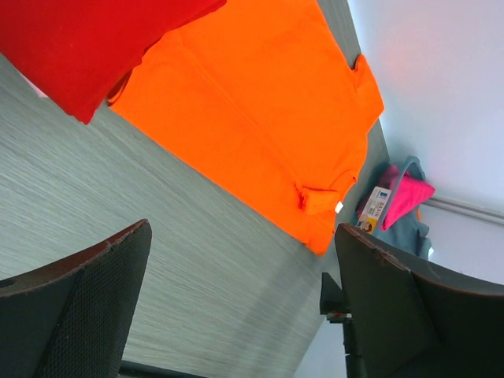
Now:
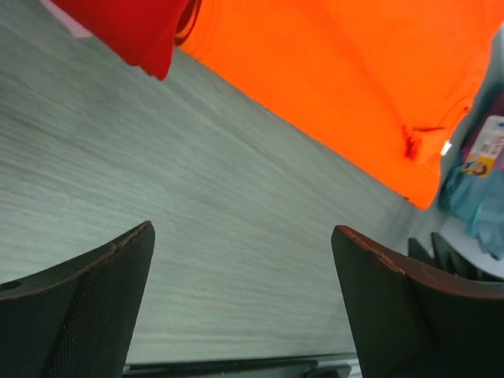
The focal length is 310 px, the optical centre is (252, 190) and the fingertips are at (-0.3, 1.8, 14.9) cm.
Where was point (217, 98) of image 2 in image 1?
[136, 142]
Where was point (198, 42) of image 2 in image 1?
[122, 105]
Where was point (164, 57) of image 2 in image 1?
[91, 109]
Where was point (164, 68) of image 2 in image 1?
[88, 118]
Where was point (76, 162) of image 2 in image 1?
[25, 169]
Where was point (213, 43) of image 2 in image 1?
[133, 107]
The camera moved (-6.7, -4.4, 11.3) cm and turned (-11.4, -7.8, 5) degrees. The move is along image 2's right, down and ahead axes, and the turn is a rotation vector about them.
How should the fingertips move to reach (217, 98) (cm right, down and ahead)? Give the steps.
Same point in image 1: (136, 142)
Lens distortion: small
With the camera's turn undone = (136, 142) rotated by (11.4, 7.8, -5) degrees = (171, 88)
Shift in x = 171 - 217 = -46 px
Pixels from centre = 171 - 252 = -81 px
Depth = (focal length · move right - pixels from centre · move ahead) / shift = (310 · (-6.7) - (-81) · 11.3) / (-46) = (-2077 - (-915.3)) / (-46) = -1161.7 / (-46) = 25.3 cm
Right of the camera = (x - centre x) · depth / focal length = (217 - 252) · 25.3 / 310 = -2.9 cm
Down from the camera = (y - centre y) · depth / focal length = (98 - 190) · 25.3 / 310 = -7.5 cm
From the fingertips = (right, down, depth) - fingertips = (-2.9, -7.5, 25.3) - (-0.3, 1.8, 14.9) = (-2.6, -9.3, 10.4) cm
Between the fingers? no
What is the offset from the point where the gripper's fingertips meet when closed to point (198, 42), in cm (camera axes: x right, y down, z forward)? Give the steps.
Same point in image 1: (122, 105)
Lens distortion: small
With the camera's turn undone = (122, 105) rotated by (11.4, 7.8, -5) degrees = (152, 51)
Shift in x = 152 - 198 = -46 px
Pixels from centre = 152 - 252 = -100 px
Depth = (focal length · move right - pixels from centre · move ahead) / shift = (310 · (-6.7) - (-100) · 11.3) / (-46) = (-2077 - (-1130)) / (-46) = -947 / (-46) = 20.6 cm
Right of the camera = (x - centre x) · depth / focal length = (198 - 252) · 20.6 / 310 = -3.6 cm
Down from the camera = (y - centre y) · depth / focal length = (42 - 190) · 20.6 / 310 = -9.8 cm
From the fingertips = (right, down, depth) - fingertips = (-3.6, -9.8, 20.6) - (-0.3, 1.8, 14.9) = (-3.3, -11.6, 5.7) cm
Between the fingers? no
